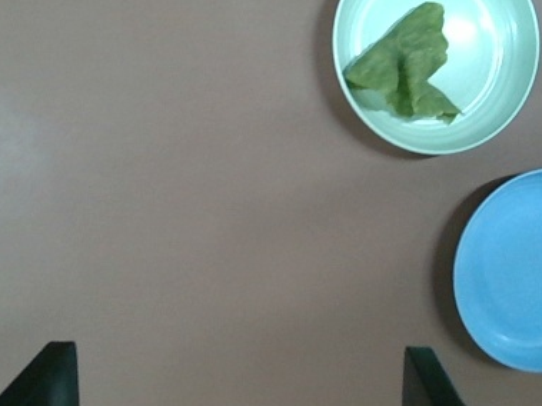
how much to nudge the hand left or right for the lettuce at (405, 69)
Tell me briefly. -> To be in line with the lettuce at (405, 69), the fingertips should slide 5.0 inches right.
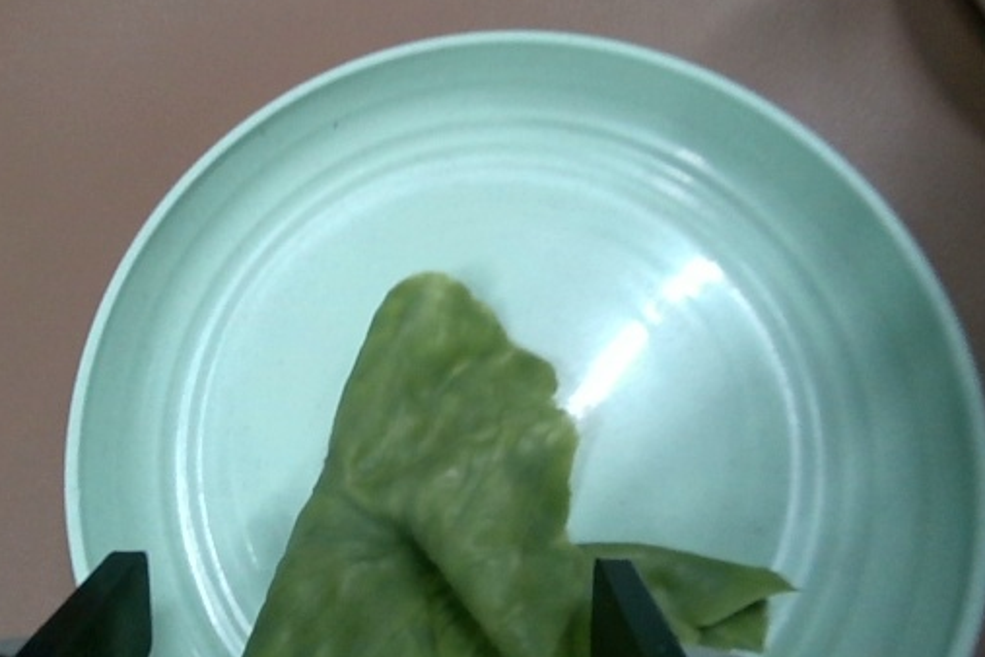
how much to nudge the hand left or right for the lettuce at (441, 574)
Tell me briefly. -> To be in line with the lettuce at (441, 574), the fingertips should slide 0.6 inches right.
